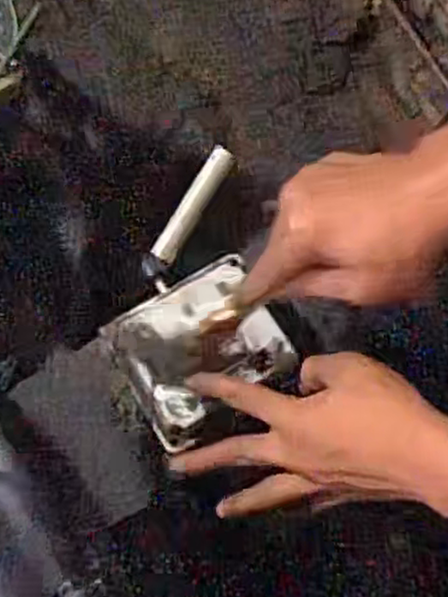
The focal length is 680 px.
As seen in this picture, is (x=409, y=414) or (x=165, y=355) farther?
(x=165, y=355)

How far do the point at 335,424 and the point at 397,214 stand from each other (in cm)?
13.3

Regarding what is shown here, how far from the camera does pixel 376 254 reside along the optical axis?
371mm

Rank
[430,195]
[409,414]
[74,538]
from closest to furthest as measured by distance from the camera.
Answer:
1. [430,195]
2. [409,414]
3. [74,538]

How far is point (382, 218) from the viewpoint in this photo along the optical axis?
0.367 m

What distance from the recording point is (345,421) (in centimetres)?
41.4

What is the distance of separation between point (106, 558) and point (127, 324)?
6.16 inches

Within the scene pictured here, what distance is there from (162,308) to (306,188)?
0.571 feet

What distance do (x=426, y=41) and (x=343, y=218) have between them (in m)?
1.003

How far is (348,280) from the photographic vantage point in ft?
1.253

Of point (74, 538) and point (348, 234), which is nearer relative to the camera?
point (348, 234)

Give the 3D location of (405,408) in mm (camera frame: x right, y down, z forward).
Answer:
(103, 61, 402)

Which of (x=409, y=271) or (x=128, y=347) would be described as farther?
(x=128, y=347)

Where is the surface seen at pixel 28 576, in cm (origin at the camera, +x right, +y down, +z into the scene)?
(-11.6, 16.2, 41.6)

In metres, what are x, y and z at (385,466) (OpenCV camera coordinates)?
(0.090, 0.093, 0.401)

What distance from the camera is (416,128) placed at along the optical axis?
4.198 ft

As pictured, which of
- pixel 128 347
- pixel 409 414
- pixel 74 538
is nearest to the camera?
pixel 409 414

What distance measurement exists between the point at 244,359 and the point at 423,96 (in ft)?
3.083

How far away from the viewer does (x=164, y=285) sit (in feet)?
1.809

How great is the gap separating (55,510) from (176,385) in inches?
4.52

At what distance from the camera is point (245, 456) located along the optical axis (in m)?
0.471

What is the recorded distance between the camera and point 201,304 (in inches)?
20.08

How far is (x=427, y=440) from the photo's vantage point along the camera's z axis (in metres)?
0.390
